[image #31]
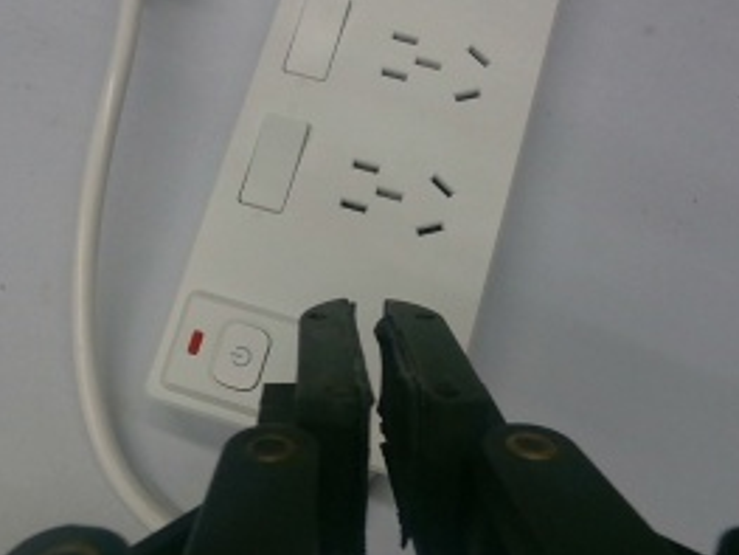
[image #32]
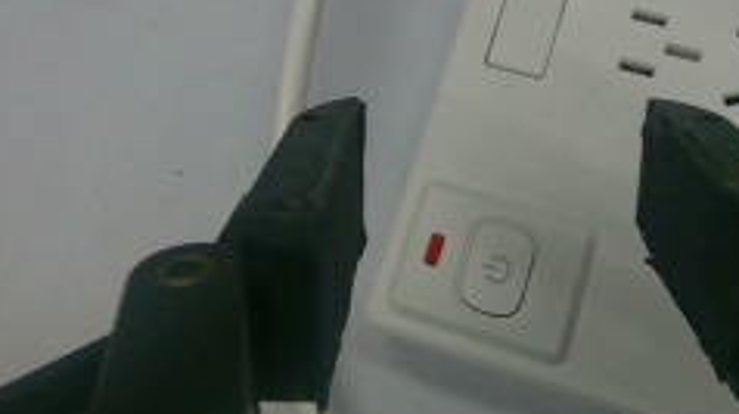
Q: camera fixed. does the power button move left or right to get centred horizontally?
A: left
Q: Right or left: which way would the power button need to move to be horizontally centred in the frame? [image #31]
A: right
